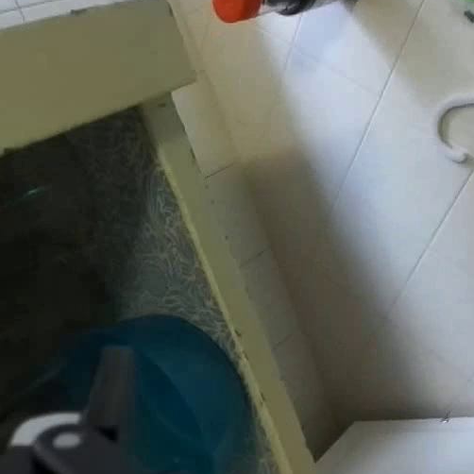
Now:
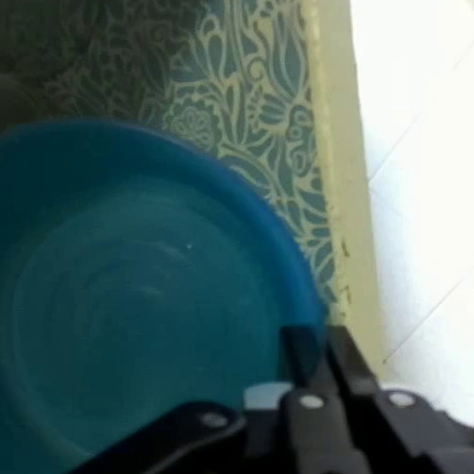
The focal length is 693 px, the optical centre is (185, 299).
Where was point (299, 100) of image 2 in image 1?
[197, 265]
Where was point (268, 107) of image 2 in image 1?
[184, 268]
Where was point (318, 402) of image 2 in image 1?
on the gripper
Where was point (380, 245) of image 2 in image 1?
[360, 230]
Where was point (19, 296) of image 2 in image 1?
[83, 386]
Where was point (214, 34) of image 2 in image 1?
[151, 233]
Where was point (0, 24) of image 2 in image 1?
[42, 228]
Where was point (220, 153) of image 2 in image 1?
[169, 288]
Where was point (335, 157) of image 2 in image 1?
[221, 290]
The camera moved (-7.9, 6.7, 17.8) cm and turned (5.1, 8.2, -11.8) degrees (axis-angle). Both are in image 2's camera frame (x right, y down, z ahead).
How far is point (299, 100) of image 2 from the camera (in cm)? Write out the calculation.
Same point in image 1: (197, 265)
Lens distortion: small
Without the rotation = (197, 265) rotated by (-5.1, -8.2, 11.8) degrees = (98, 319)
Parallax in y = 319 - 100 = 219 px
Pixels from centre = 319 - 299 = 20 px
Depth = (focal length × move down - pixels from centre × move ahead) / parallax = (693 × 6.7 - 20 × 17.8) / 219 = (4643.1 - 356) / 219 = 4287.1 / 219 = 19.6 cm
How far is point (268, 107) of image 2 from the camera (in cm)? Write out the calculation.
Same point in image 1: (184, 268)
Lens distortion: small
Without the rotation = (184, 268) rotated by (-5.1, -8.2, 11.8) degrees = (85, 320)
Parallax in y = 320 - 107 = 213 px
Pixels from centre = 320 - 299 = 21 px
Depth = (focal length × move down - pixels from centre × move ahead) / parallax = (693 × 6.7 - 21 × 17.8) / 213 = (4643.1 - 373.8) / 213 = 4269.3 / 213 = 20.0 cm
